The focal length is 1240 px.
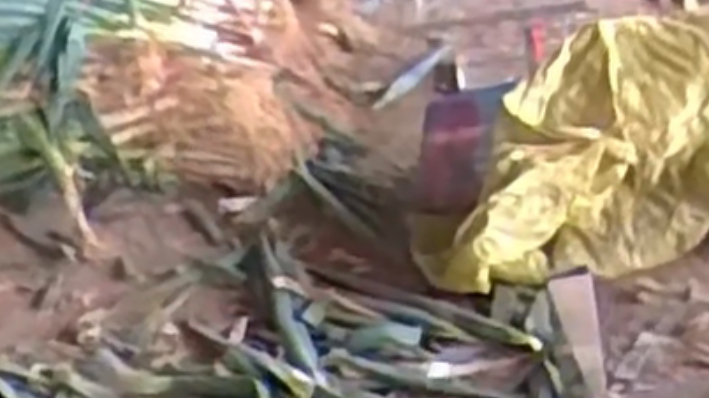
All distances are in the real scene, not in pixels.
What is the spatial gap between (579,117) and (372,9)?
1143mm

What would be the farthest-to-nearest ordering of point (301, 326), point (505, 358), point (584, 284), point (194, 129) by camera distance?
1. point (194, 129)
2. point (301, 326)
3. point (505, 358)
4. point (584, 284)

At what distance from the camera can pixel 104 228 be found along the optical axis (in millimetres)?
2364

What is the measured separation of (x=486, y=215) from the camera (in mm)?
1717

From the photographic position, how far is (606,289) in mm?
1684

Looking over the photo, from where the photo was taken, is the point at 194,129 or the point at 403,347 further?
the point at 194,129

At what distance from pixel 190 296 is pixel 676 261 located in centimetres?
79.1

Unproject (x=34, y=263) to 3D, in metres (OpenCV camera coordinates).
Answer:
(-0.581, 0.117, 2.290)

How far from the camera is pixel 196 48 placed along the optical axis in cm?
247.2

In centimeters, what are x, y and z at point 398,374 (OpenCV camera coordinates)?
(5.9, 23.4, 165.5)

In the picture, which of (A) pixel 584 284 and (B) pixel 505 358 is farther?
(B) pixel 505 358

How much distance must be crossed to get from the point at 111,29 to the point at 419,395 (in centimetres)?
117.8

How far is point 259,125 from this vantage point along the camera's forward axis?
7.760ft

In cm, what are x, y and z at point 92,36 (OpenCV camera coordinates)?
(-50.4, -31.3, 241.7)

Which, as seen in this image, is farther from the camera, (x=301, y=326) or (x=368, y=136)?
(x=368, y=136)

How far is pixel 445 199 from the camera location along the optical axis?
6.587 ft

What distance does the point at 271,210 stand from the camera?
2191 millimetres

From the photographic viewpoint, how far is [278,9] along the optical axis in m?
2.521

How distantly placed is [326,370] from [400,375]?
4.12 inches

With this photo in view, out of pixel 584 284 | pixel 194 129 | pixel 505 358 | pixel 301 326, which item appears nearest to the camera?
pixel 584 284

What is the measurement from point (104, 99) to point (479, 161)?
2.585 feet

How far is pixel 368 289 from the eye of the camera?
188.0 centimetres

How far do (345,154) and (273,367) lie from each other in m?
0.717
